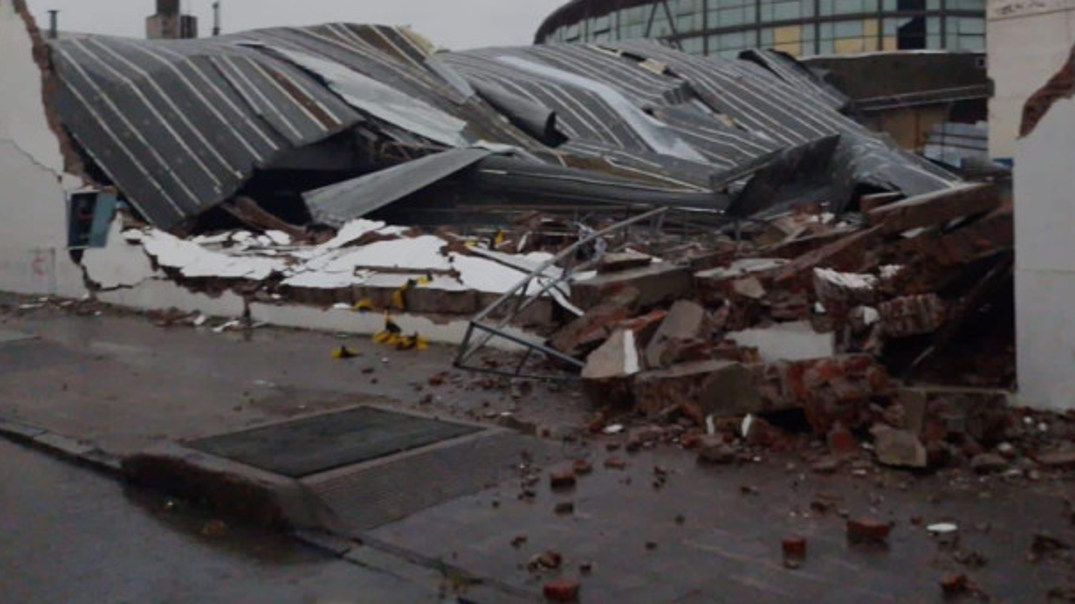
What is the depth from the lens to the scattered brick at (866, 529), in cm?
485.9
